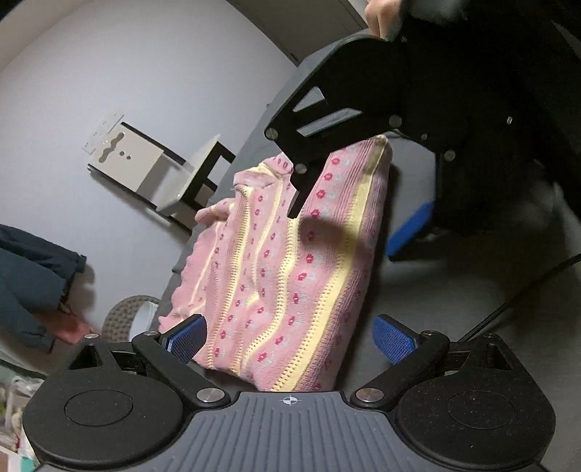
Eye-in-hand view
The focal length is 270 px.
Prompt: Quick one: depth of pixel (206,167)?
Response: ~1173 mm.

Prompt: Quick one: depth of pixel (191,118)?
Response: ~1561 mm.

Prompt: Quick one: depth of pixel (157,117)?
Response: ~1395 mm.

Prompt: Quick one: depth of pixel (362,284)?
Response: ~192 mm.

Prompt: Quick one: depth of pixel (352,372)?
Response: ~191 mm.

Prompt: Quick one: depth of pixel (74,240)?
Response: ~1102 mm.

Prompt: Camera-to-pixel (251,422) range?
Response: ~51 mm.

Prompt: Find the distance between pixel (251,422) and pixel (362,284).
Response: ~154 mm.

